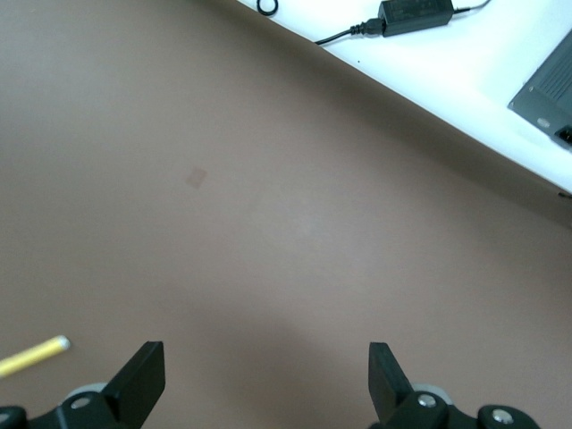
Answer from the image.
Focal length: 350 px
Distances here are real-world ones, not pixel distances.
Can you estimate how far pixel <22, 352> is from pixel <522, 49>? 0.874 meters
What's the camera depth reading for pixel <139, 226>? 0.516 meters
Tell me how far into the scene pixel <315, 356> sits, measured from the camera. 0.471 meters
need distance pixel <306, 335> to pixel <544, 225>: 0.365 meters
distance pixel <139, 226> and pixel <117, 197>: 0.059 meters
